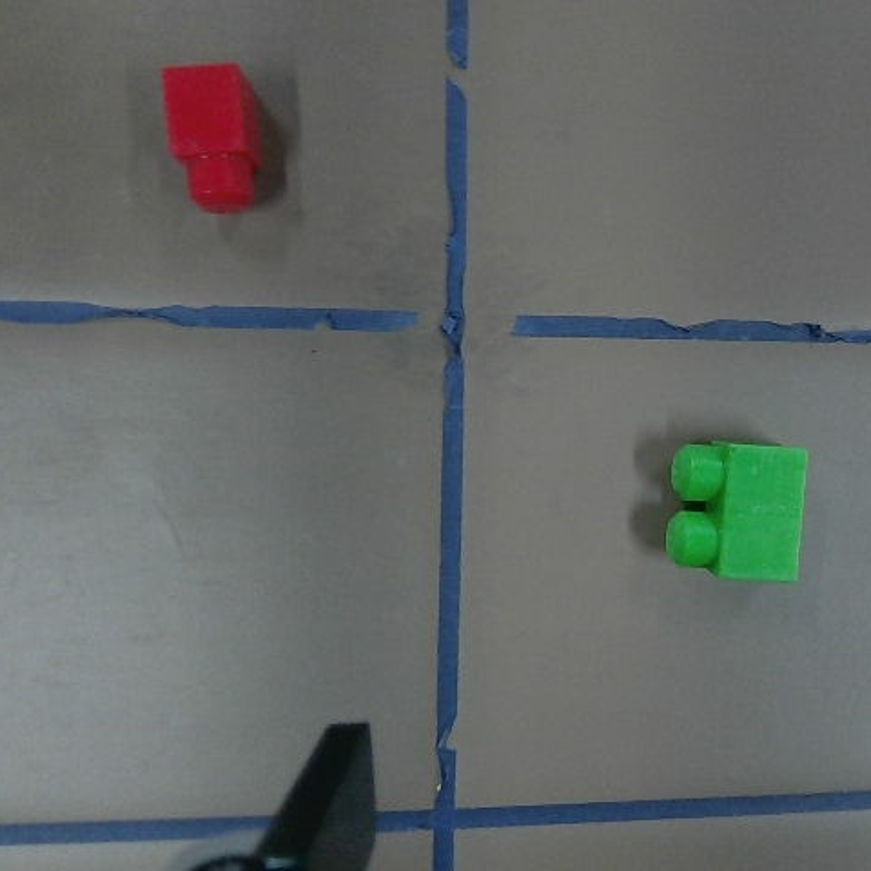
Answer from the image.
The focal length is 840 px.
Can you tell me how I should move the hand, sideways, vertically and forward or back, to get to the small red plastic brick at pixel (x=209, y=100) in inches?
left: 6.3 inches / up: 6.9 inches / forward: 8.4 inches

